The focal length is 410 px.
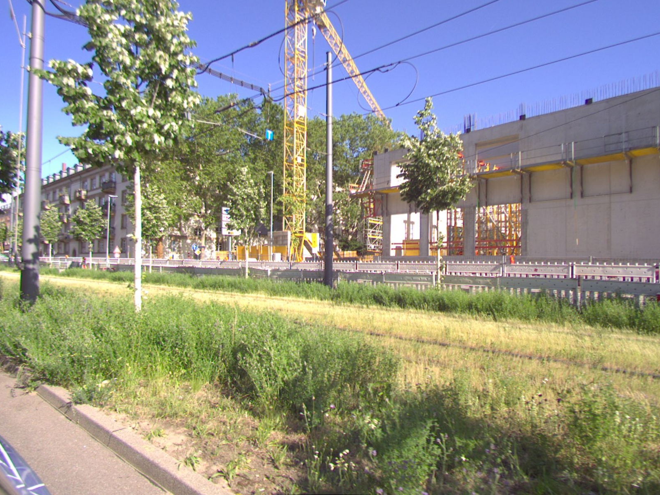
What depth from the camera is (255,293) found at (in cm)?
1703

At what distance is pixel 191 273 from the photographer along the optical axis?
24.4 m

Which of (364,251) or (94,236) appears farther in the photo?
(364,251)

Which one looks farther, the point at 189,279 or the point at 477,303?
the point at 189,279

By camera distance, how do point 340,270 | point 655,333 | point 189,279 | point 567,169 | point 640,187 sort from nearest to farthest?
point 655,333
point 340,270
point 189,279
point 640,187
point 567,169

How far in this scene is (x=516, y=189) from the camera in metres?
28.5

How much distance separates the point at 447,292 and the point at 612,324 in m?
4.00

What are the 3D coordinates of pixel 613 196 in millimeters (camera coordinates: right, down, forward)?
(16765, -2945, 24389)

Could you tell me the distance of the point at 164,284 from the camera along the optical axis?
21.8 meters

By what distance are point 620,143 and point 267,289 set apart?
22.2 meters

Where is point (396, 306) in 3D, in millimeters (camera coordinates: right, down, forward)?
(1983, 1732, 12358)

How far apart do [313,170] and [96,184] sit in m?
33.8

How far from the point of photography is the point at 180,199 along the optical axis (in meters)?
49.1

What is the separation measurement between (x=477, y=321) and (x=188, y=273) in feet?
62.2

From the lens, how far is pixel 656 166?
22970 mm

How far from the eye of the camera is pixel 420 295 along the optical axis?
41.0 ft

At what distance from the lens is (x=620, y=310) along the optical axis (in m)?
9.10

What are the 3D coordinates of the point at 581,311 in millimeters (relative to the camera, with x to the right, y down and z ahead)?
(6296, 1563, 10346)

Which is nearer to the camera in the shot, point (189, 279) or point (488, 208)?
point (189, 279)

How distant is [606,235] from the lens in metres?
24.6

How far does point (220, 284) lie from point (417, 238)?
2763 cm

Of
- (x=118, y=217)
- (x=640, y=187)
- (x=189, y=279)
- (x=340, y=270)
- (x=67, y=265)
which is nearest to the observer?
(x=340, y=270)

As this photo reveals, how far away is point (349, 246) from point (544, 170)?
1379 inches
